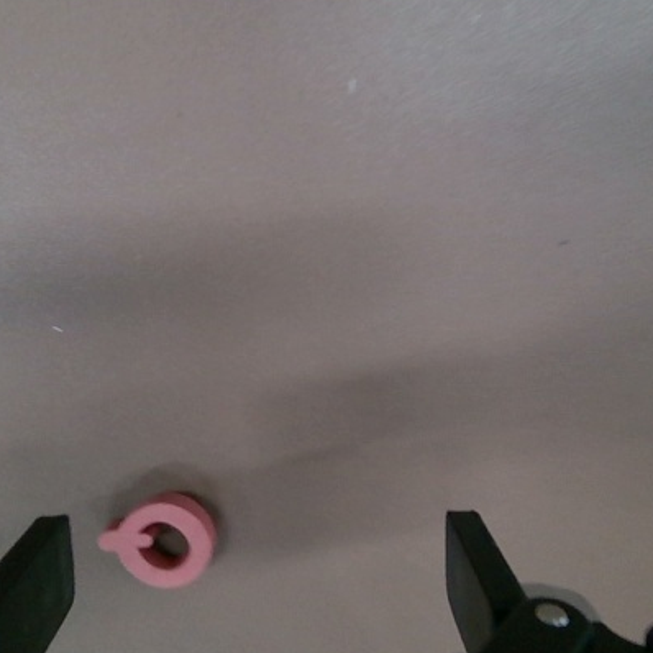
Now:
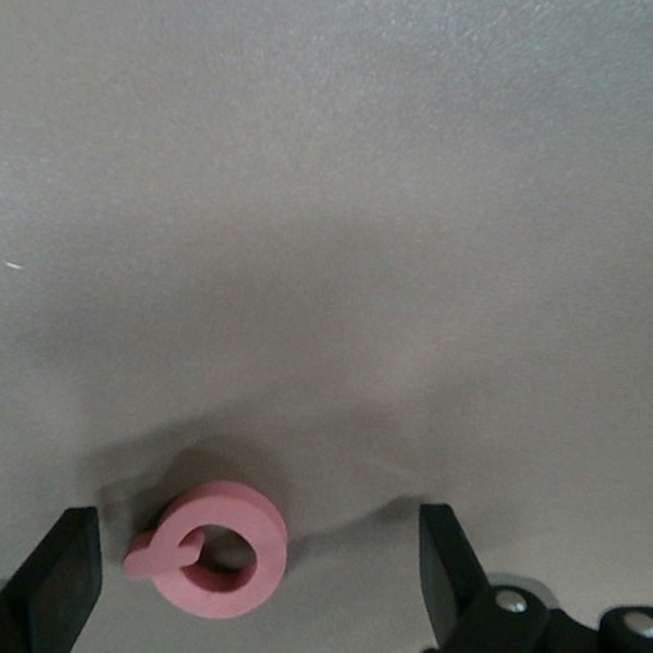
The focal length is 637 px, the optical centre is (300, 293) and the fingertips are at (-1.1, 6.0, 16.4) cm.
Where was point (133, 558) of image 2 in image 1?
[105, 540]
